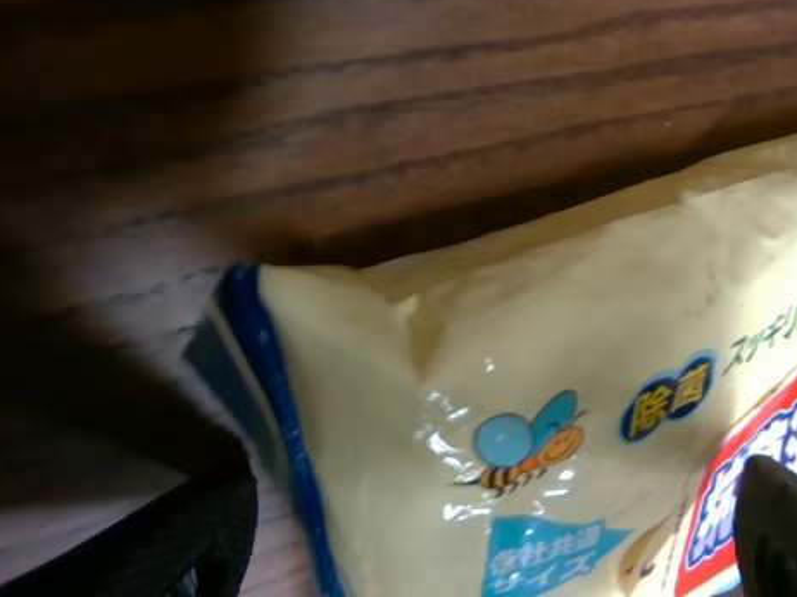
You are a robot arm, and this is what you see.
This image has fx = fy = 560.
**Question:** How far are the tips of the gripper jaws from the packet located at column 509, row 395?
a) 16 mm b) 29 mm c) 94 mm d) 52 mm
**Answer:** b

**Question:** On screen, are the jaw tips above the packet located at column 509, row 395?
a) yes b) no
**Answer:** b

